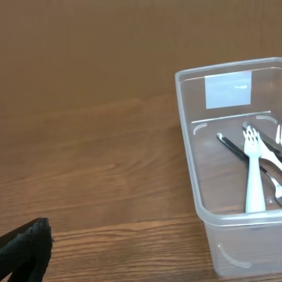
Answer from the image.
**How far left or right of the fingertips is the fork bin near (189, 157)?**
0.5 inches to the right

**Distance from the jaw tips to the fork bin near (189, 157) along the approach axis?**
5.3 inches

